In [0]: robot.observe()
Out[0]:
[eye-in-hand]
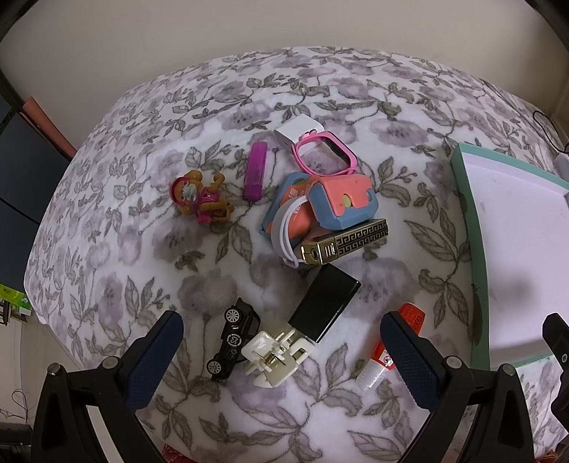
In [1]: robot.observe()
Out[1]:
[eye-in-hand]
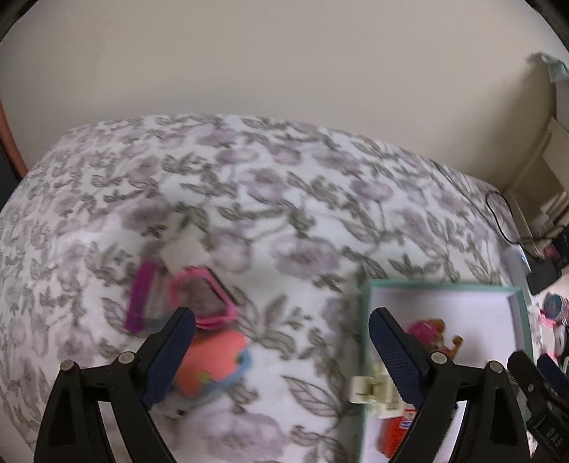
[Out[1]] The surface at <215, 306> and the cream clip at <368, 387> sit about 0.155 m from each other.
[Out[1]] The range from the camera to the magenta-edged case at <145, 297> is 0.198 m.
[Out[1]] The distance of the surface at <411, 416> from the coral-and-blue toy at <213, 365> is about 0.175 m.
